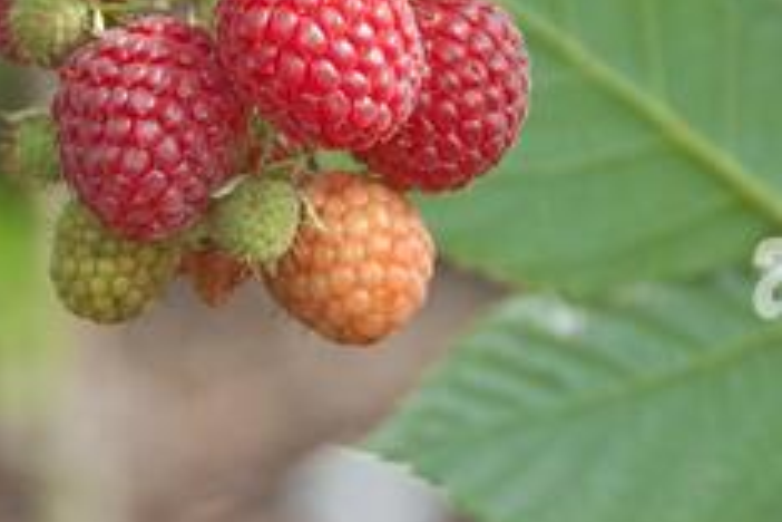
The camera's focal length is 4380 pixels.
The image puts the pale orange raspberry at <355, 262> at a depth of 43.5 centimetres.
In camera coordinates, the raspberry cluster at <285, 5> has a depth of 43.1 centimetres.
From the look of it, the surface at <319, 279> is 43.7 centimetres from the camera.
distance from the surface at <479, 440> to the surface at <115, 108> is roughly 15.9 centimetres
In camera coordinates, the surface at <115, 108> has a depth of 43.1 centimetres.
